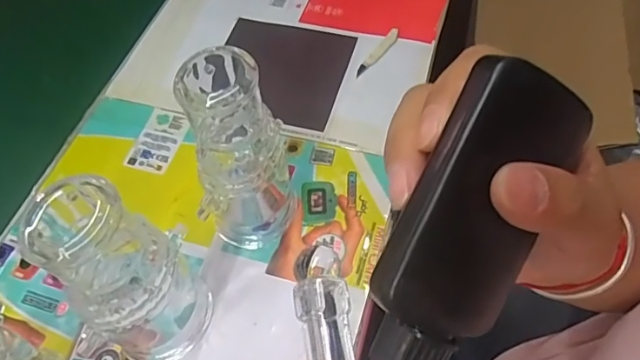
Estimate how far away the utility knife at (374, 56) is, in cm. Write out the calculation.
Edges: (397, 30), (356, 77)
True size across the view ≈ 7.0 cm
Size in the image = √((397 − 356)² + (77 − 30)²) = 62 px
Focal length ≈ 500 px
Distance = focal length × true size ÷ size in the image = 500 × 7.0 ÷ 62 = 56.5 cm
